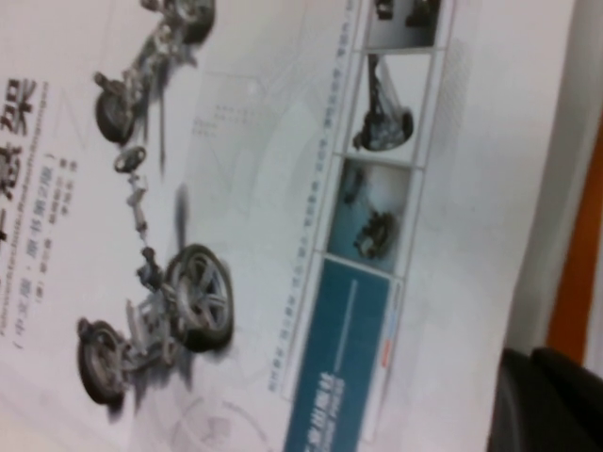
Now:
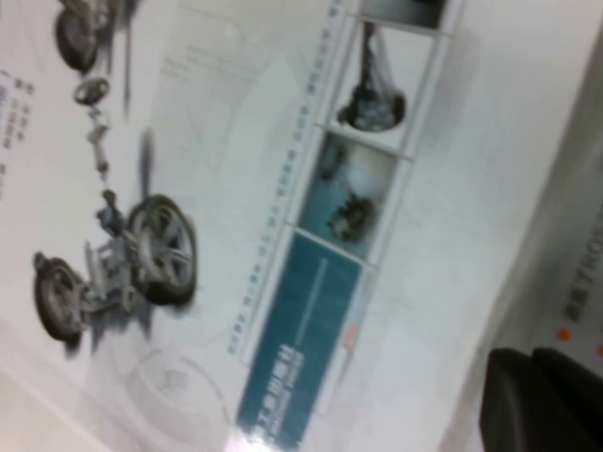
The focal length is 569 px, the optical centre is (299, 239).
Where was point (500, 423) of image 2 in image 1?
on the gripper
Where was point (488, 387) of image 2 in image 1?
on the gripper
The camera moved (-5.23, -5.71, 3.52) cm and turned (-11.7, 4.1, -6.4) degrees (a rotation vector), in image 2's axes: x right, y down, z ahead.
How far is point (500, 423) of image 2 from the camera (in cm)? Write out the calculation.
Match in image 1: it moves with the camera, so can't triangulate
Depth ~ 10.5 cm
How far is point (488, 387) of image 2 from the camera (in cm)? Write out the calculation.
Match in image 1: it moves with the camera, so can't triangulate
Depth ~ 11.7 cm
